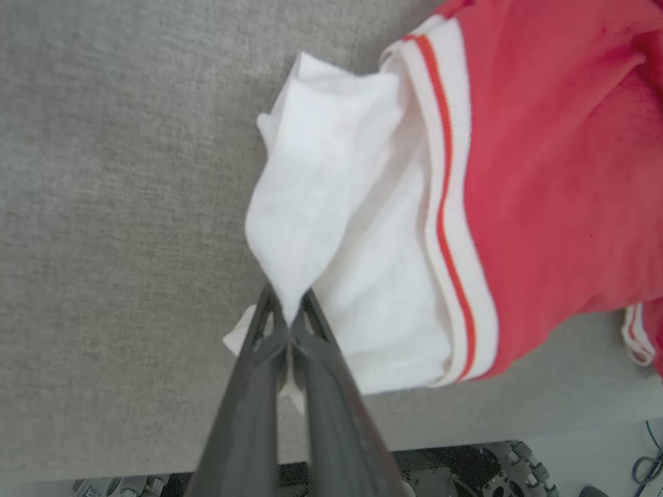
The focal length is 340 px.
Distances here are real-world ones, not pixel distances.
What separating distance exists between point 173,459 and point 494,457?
514mm

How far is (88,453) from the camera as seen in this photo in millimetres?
100

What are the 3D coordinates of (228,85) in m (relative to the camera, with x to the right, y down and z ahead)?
(-0.029, -0.046, 0.091)

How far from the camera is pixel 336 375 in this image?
0.222ft

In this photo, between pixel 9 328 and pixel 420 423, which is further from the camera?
pixel 420 423

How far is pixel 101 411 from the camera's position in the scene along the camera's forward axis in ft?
0.320

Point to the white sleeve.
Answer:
[326, 206]

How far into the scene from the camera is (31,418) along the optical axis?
9.0 centimetres

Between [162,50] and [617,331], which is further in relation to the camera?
[617,331]

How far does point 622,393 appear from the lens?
0.243 meters

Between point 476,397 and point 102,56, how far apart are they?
0.208 meters

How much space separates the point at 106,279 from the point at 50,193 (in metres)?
0.027

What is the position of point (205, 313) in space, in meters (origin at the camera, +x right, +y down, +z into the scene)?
(-0.040, 0.020, 0.103)

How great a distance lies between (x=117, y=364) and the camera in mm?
96

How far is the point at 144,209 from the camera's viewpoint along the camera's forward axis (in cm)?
8.9

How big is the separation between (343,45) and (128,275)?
0.094 metres

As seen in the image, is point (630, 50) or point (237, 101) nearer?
point (237, 101)

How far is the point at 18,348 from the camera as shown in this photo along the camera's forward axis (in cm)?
8.4
